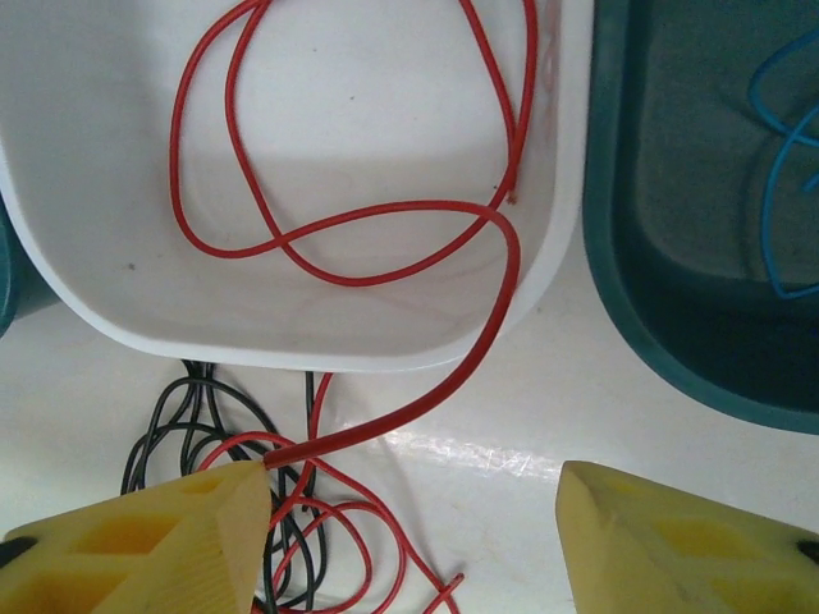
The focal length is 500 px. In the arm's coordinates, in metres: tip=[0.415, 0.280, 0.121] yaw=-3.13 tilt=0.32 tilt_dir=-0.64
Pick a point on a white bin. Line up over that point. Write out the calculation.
White bin: pixel (321, 352)
Where the gripper would land: (480, 327)
Gap right in the image: about -0.035 m
Gap up in the image: about 0.009 m (measured in the arm's xy plane; from this camera angle, the point appears below the landing spot)
Image right, in the arm's axes = (cos(yaw), sin(yaw)) = (cos(-3.13), sin(-3.13)) = (-1.000, -0.012)
Image up, in the arm's axes = (-sin(yaw), cos(yaw)) = (0.012, -1.000)
Move = gap right * image right + gap up * image up = -0.035 * (-1.000, -0.012) + 0.009 * (0.012, -1.000) = (0.035, -0.009) m
New position = tip + move = (0.415, 0.280) + (0.035, -0.009) = (0.450, 0.271) m
Distance to move = sqrt(0.035^2 + (-0.009)^2) = 0.036 m
Lined up already (within 0.02 m)? 0.036 >= 0.02, so no
